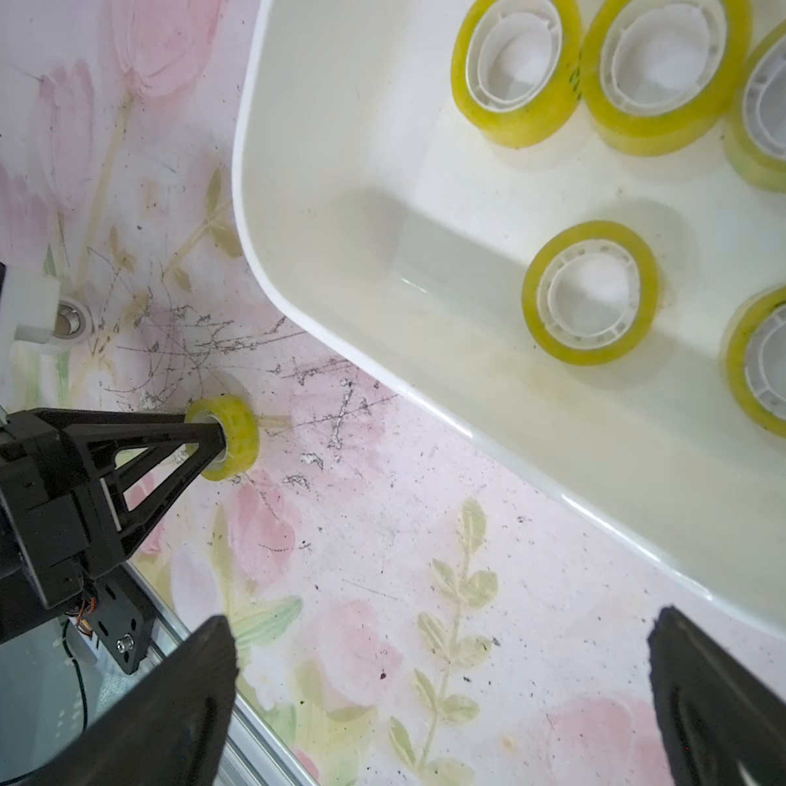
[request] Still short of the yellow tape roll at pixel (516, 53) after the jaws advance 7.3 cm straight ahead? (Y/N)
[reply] Y
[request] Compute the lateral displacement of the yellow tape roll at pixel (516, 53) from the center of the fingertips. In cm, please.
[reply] right by 2.9
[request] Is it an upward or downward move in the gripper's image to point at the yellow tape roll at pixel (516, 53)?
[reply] up
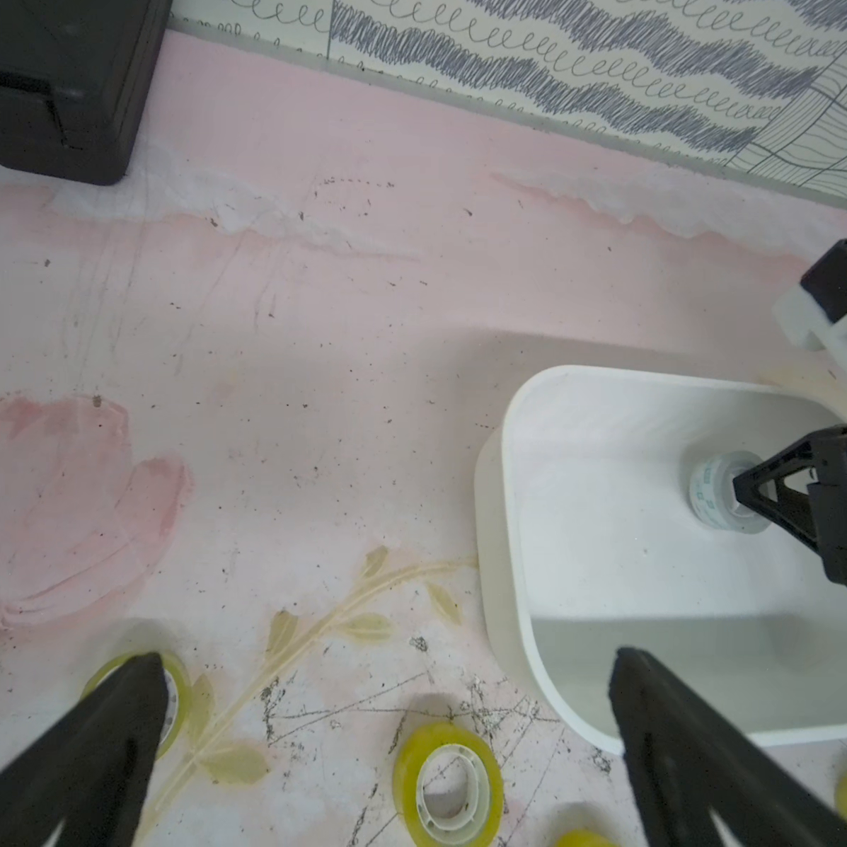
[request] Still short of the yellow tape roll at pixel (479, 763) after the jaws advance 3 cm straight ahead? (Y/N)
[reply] Y
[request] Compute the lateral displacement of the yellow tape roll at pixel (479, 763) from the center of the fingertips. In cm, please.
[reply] right by 4.2
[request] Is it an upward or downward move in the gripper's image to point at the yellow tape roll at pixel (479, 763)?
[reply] down
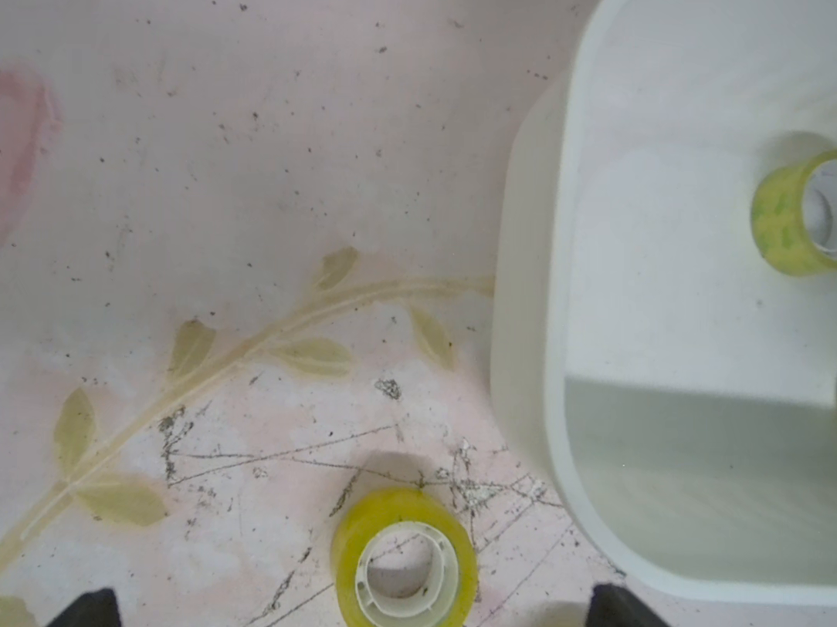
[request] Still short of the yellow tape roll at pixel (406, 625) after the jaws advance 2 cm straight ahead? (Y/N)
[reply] Y
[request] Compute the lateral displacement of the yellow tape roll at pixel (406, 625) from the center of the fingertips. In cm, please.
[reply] right by 1.7
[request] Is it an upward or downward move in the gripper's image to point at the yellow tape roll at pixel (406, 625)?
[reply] down
